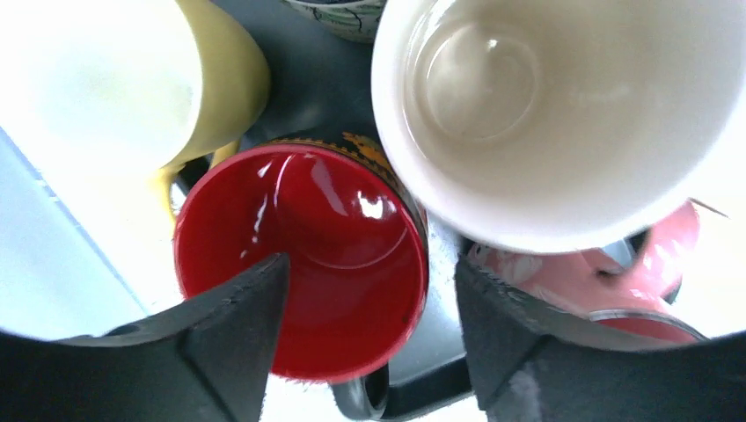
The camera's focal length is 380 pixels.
> The mug @ <306, 198> closer than 20 centimeters to the fingertips?
yes
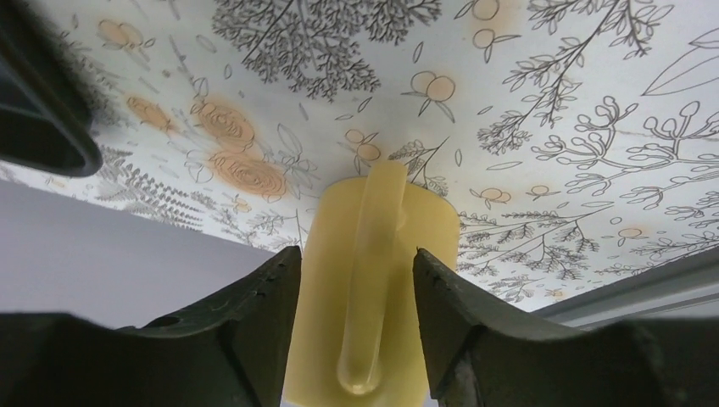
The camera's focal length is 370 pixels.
> The yellow mug closer than 9 centimeters to the fingertips?
yes
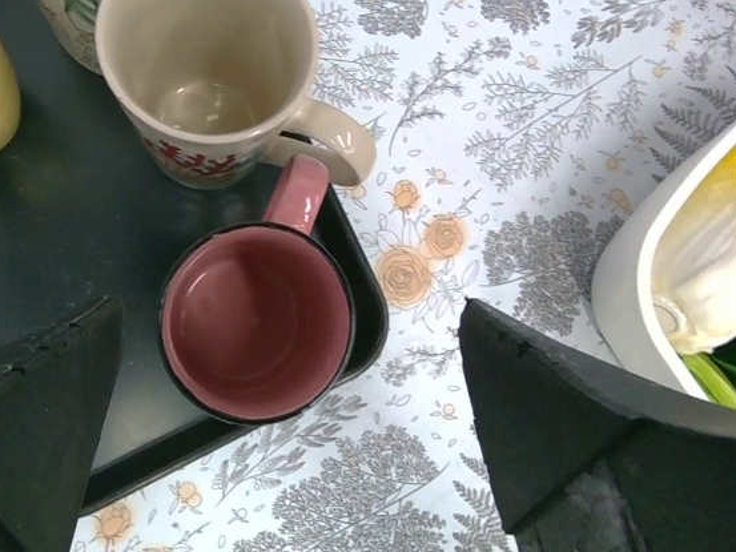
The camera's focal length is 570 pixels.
> The tray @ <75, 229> closer than 60 centimeters to the fingertips?
yes
